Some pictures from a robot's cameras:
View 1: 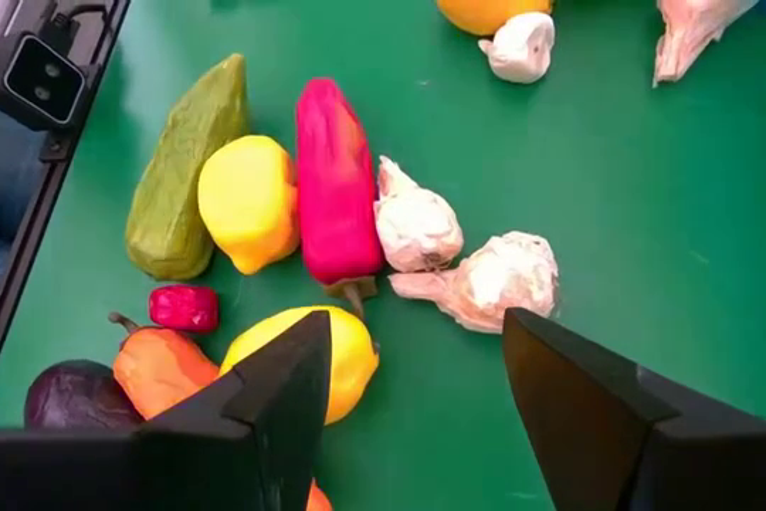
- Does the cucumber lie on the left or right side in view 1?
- left
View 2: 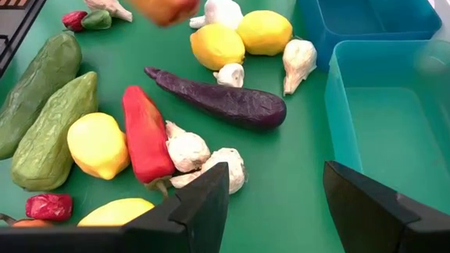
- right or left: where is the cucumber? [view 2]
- left
